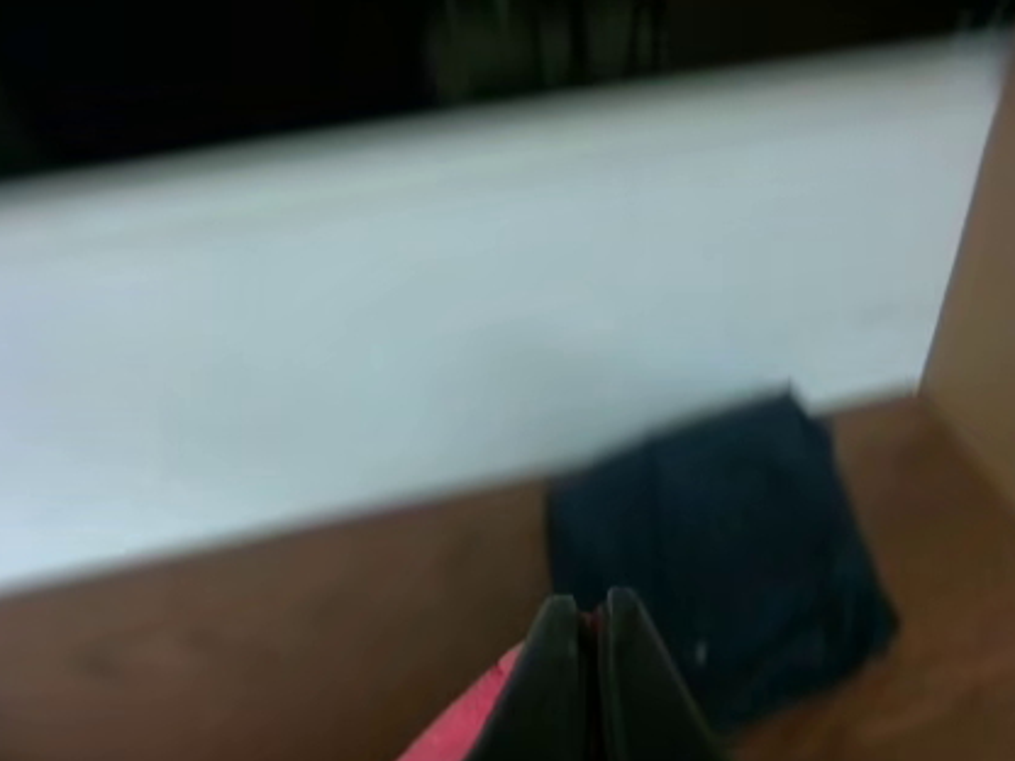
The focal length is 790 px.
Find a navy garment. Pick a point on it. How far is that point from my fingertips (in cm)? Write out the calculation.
Where the fingertips would meet: at (583, 655), depth ~ 9.5 cm
Navy garment: at (703, 523), depth ~ 68.3 cm
Forward = object depth - fingertip depth = 68.3 - 9.5 = 58.8 cm
Right of the fingertips ~ 10.2 cm
Down from the fingertips ~ 10.2 cm
Distance = sqrt(forward**2 + right**2 + down**2) = sqrt(58.8**2 + 10.2**2 + 10.2**2) = 60.5 cm
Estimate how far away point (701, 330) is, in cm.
77.2
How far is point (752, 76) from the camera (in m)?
0.652
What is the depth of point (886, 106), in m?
0.660
